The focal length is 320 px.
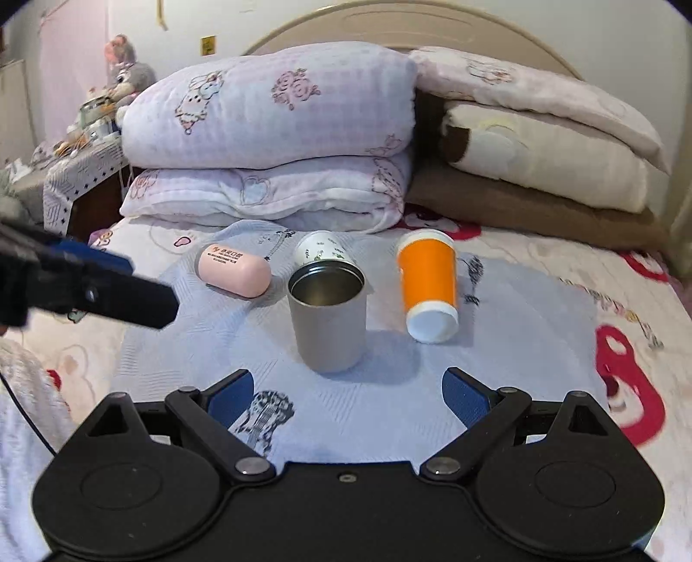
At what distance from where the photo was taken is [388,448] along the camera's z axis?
0.28 metres

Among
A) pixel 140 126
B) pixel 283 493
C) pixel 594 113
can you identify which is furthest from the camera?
pixel 140 126

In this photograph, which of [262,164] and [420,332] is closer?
[420,332]

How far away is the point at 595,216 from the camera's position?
52.5 cm

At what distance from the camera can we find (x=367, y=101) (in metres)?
0.44

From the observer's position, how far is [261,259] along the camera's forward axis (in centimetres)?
42.4

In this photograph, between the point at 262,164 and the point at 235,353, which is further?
the point at 262,164

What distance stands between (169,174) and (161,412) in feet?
2.18

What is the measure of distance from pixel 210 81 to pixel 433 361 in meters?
0.62

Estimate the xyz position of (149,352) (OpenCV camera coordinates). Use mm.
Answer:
(-256, 69, 359)

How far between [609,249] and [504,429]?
75.6 cm

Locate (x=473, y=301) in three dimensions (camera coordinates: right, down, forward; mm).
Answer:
(176, 2, 424)

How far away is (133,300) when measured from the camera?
0.10 meters

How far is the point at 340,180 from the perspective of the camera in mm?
527

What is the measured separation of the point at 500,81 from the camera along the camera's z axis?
454 millimetres

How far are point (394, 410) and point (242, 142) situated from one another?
0.50m

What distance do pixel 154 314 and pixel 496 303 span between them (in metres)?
0.42

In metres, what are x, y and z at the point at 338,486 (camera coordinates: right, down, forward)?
(-0.001, 0.034, 0.051)

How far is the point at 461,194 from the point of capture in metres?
0.59

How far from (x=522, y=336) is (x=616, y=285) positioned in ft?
1.10

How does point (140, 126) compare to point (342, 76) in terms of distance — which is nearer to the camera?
point (342, 76)

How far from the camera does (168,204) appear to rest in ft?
1.92

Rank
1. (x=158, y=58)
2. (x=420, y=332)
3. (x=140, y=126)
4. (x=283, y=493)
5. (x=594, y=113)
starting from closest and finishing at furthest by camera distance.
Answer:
(x=283, y=493), (x=420, y=332), (x=594, y=113), (x=140, y=126), (x=158, y=58)
